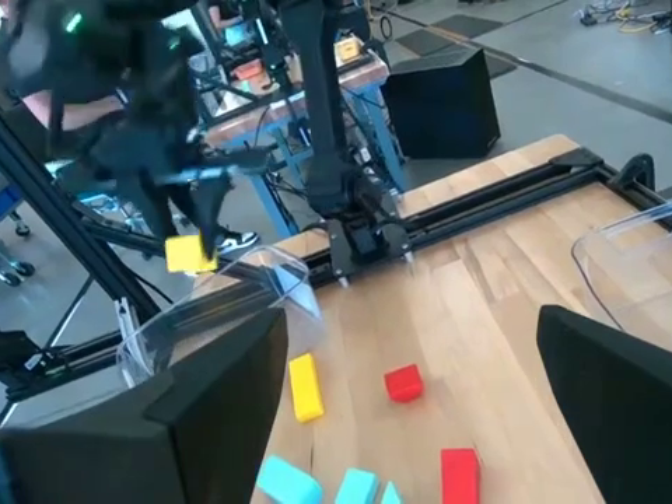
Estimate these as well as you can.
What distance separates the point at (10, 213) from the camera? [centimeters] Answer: 370 cm.
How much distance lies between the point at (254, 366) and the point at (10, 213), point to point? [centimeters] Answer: 440 cm.
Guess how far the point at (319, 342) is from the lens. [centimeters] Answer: 62 cm.
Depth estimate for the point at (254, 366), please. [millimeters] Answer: 84 mm.
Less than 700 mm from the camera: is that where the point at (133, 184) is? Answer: Yes.
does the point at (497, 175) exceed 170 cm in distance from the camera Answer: No.
